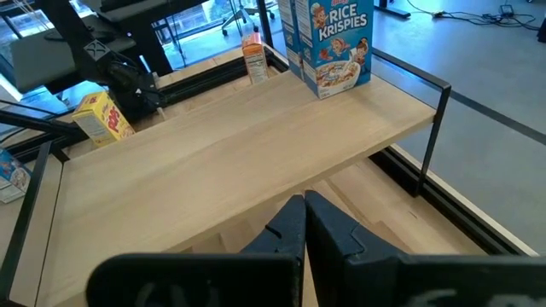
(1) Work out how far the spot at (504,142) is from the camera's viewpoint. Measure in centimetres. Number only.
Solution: 153
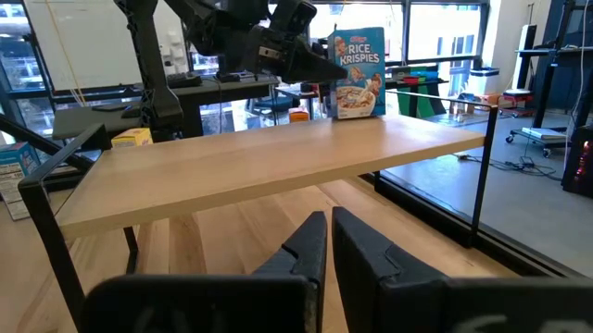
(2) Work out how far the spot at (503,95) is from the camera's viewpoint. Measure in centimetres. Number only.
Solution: 419
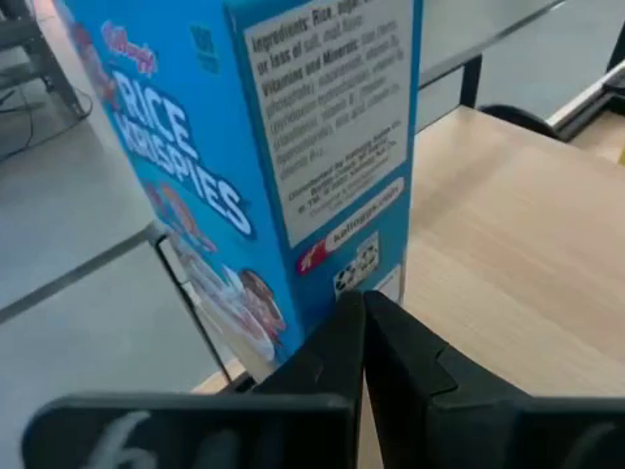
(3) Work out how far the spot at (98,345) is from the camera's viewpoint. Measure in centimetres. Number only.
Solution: 142
